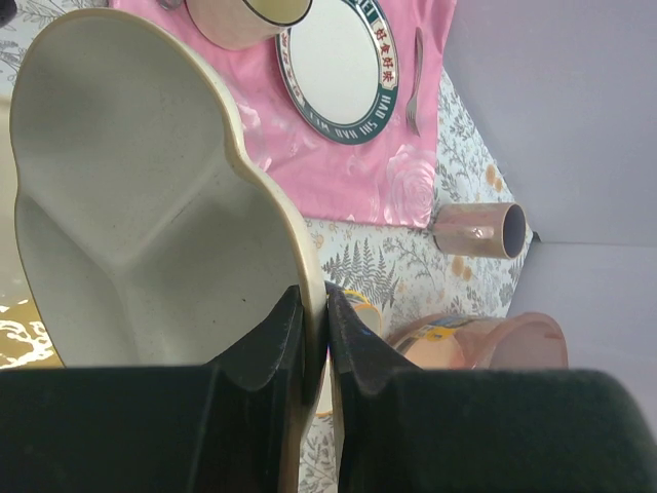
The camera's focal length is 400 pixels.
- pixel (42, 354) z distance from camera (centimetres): 30.6
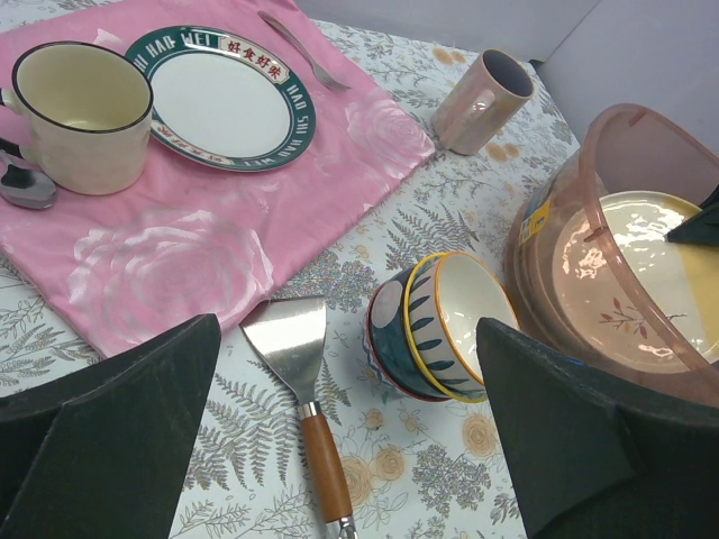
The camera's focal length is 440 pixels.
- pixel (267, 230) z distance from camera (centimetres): 41.4
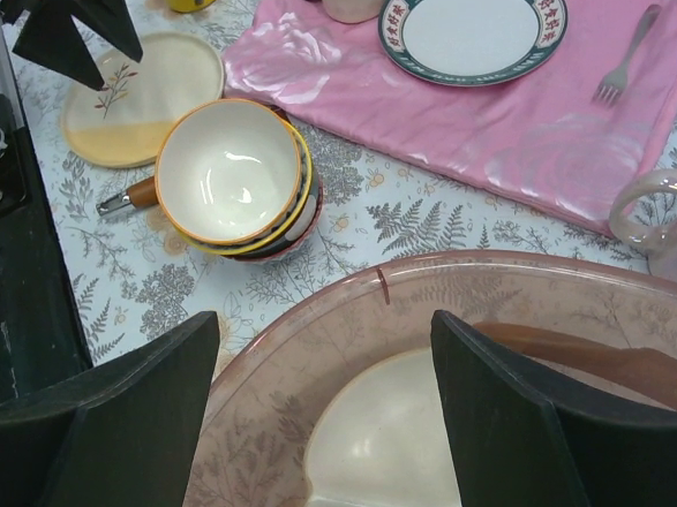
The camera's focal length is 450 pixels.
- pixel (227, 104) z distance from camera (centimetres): 34.4
